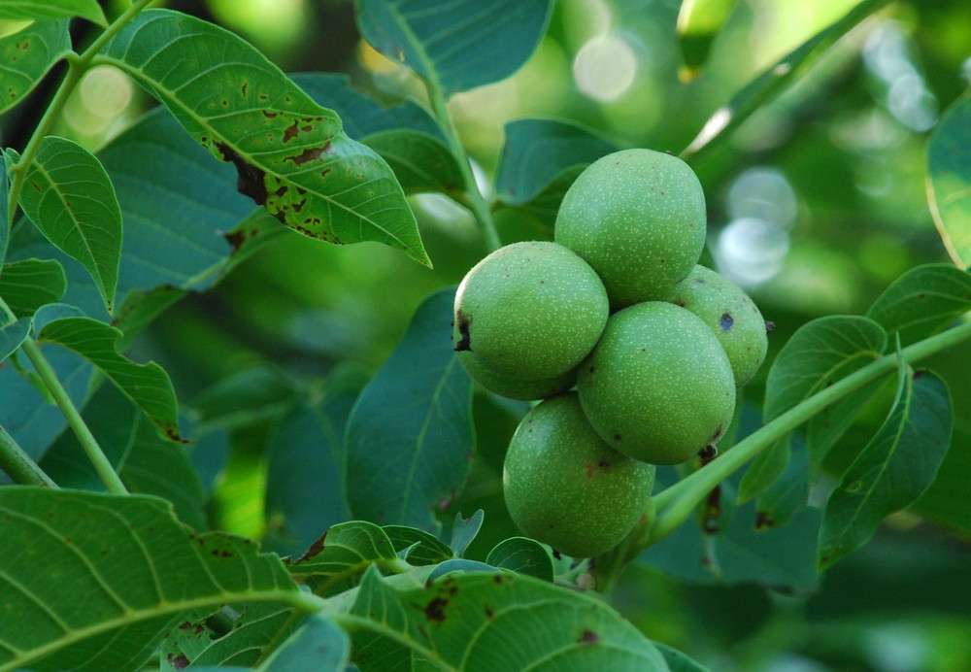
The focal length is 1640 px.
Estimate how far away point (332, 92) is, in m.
0.593
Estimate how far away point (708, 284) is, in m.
0.496
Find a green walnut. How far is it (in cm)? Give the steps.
Position in the image: (571, 482)
Edges: (522, 420), (618, 542)
Apparent span = √((618 - 522)² + (542 - 420)²) = 155 px
True span ≈ 4.5 cm
Depth = focal length × true span / apparent span = 1640 × 4.5 / 155 = 47.6 cm
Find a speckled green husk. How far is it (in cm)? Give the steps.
Position in the image: (658, 385)
Edges: (625, 309), (689, 458)
Apparent span = √((689 - 625)² + (458 - 309)²) = 162 px
True span ≈ 4.6 cm
Depth = focal length × true span / apparent span = 1640 × 4.6 / 162 = 46.6 cm
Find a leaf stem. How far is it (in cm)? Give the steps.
Position in the image: (466, 169)
Edges: (429, 82), (495, 249)
Apparent span = √((495 - 429)² + (249 - 82)²) = 180 px
True span ≈ 6.3 cm
Depth = focal length × true span / apparent span = 1640 × 6.3 / 180 = 57.4 cm
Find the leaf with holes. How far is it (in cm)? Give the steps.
Position in the image: (266, 132)
Edges: (129, 24), (426, 260)
Apparent span = √((426 - 129)² + (260 - 24)²) = 379 px
True span ≈ 10.4 cm
Depth = focal length × true span / apparent span = 1640 × 10.4 / 379 = 45.0 cm
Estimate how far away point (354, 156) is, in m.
0.444
